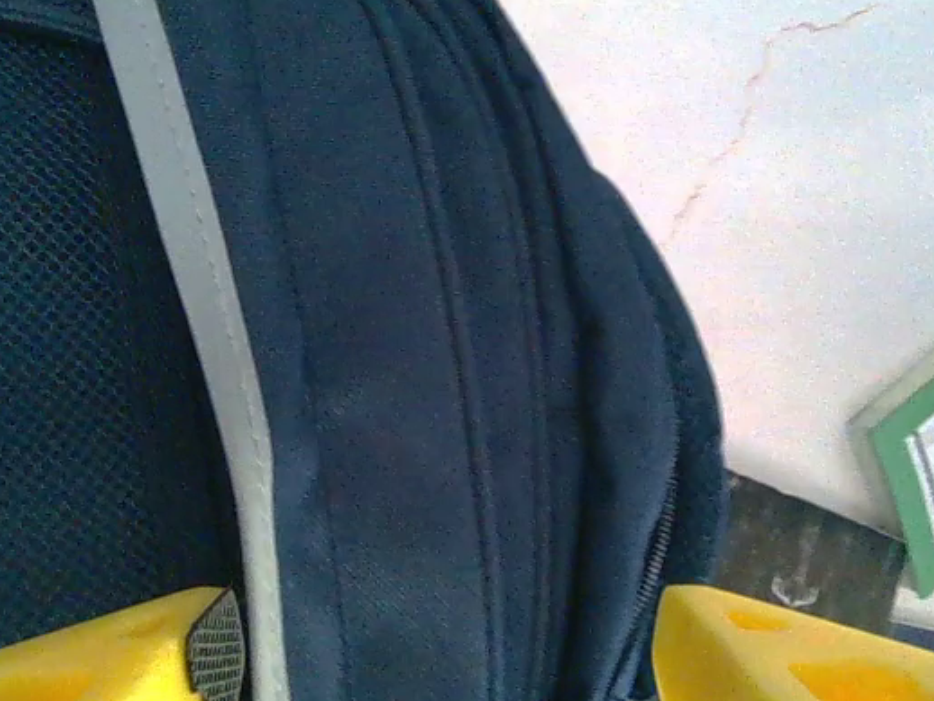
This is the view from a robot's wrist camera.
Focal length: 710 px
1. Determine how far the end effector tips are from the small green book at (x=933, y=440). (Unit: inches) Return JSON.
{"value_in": 12.6}
